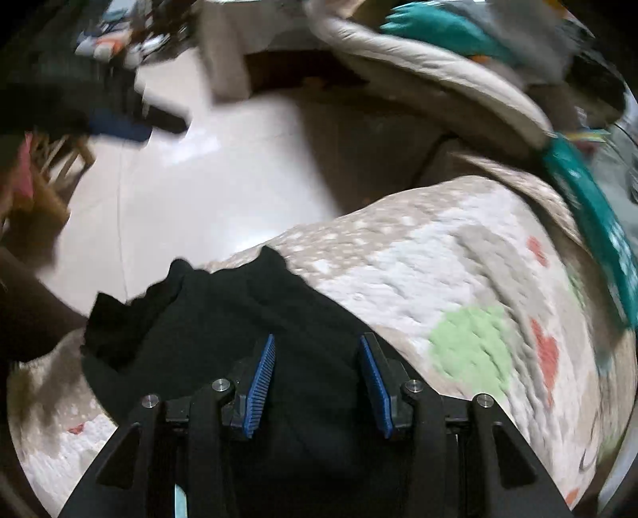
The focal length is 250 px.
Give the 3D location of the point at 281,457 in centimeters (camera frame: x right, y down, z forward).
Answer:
(-1.6, 8.7, 9.1)

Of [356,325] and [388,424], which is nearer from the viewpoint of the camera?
[388,424]

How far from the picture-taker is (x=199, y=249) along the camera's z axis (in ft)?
1.66

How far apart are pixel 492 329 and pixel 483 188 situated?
176mm

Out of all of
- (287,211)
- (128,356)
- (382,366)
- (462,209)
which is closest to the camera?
(382,366)

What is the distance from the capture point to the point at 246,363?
0.298 feet

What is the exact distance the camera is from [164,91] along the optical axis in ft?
2.32

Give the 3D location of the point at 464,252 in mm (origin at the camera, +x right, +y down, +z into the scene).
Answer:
(126, -18, 182)

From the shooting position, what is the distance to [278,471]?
8.7 centimetres

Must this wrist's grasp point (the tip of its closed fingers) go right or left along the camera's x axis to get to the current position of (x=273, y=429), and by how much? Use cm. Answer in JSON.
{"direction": "left", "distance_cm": 2.1}

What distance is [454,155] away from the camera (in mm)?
298

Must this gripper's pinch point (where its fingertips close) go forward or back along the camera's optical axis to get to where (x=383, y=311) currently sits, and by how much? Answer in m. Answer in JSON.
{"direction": "forward", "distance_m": 0.023}

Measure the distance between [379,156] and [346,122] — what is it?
0.656ft

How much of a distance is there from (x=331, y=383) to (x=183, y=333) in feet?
0.29

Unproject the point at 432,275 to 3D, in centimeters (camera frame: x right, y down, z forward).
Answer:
(8.6, 0.1, 16.8)

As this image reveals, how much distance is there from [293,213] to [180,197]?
11.93 inches

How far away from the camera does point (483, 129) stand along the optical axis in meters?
0.24

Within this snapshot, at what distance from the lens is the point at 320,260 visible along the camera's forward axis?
173mm

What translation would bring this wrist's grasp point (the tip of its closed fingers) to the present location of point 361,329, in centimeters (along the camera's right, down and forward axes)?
(2.5, -0.5, 0.7)

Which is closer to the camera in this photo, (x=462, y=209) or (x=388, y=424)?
(x=388, y=424)

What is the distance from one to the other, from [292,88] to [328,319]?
41.07 inches

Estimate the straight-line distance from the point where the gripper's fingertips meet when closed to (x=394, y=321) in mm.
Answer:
54

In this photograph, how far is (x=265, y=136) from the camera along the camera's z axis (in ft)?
2.19

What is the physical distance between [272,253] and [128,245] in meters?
0.53

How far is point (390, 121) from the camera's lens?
829 mm

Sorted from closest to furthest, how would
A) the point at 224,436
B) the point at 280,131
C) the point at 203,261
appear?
the point at 224,436 < the point at 203,261 < the point at 280,131

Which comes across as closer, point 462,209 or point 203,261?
point 462,209
